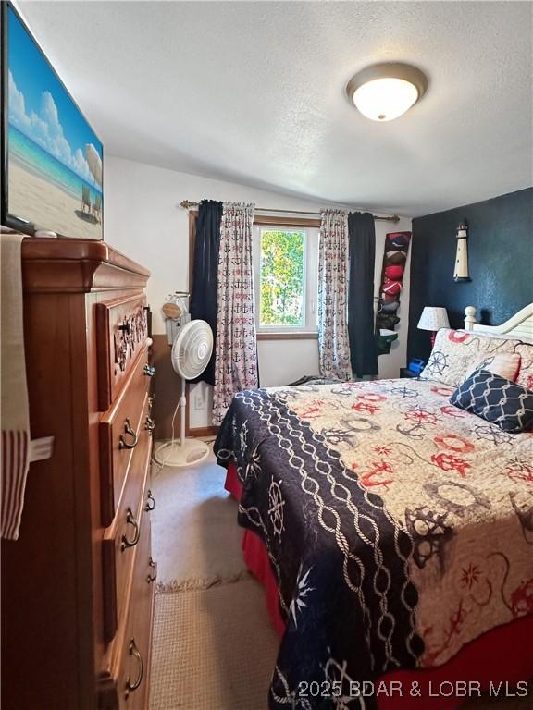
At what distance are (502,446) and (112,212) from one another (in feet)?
10.9

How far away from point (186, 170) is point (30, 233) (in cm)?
259

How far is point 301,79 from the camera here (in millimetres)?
1702

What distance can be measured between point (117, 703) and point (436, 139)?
2.75m

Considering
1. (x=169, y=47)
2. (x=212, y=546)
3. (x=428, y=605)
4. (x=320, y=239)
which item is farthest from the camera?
(x=320, y=239)

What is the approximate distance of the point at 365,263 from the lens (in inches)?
148

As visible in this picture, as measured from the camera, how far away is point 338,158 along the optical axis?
8.43 feet

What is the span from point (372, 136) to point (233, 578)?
2.60 metres

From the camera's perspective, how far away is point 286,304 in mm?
3846

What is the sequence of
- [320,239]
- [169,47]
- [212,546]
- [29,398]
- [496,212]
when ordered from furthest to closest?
1. [320,239]
2. [496,212]
3. [212,546]
4. [169,47]
5. [29,398]

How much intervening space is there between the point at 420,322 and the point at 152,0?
9.95 feet

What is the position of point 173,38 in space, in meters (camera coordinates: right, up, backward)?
(-0.38, 1.31, -1.51)

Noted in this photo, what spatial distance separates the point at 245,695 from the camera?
1.32 m

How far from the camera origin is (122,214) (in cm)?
324

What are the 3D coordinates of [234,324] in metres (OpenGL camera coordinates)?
(-0.30, 0.29, -3.46)

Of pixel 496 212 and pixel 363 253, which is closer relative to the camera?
pixel 496 212

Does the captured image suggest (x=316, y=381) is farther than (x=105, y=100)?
Yes

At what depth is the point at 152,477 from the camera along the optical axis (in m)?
2.80

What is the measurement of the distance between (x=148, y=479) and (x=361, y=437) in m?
0.98

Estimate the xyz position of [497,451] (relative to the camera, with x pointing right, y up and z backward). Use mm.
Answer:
(1033, -433, -1640)

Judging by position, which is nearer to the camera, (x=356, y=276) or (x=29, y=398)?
(x=29, y=398)

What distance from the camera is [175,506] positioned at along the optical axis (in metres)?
2.45

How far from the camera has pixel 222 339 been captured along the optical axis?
343 cm
